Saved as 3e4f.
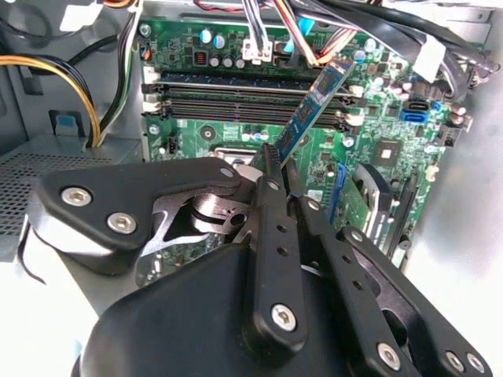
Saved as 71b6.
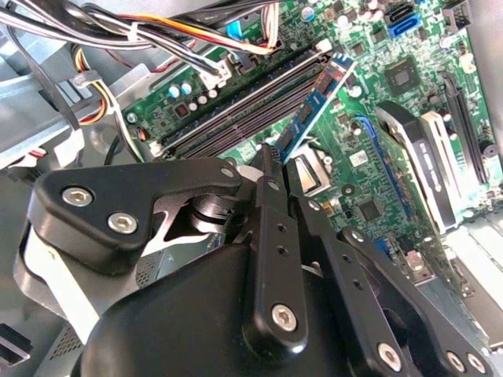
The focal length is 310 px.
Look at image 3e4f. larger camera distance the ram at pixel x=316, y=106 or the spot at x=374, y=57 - the spot at x=374, y=57
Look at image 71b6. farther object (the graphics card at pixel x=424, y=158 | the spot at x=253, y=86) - the spot at x=253, y=86
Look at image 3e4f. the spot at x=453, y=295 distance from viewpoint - 0.241 metres
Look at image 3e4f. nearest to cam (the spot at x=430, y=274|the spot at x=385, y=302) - the spot at x=385, y=302
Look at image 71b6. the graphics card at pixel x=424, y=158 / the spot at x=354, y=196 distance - 0.100 metres
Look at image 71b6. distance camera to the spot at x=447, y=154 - 0.240 metres
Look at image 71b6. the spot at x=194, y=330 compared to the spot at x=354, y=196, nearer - the spot at x=194, y=330
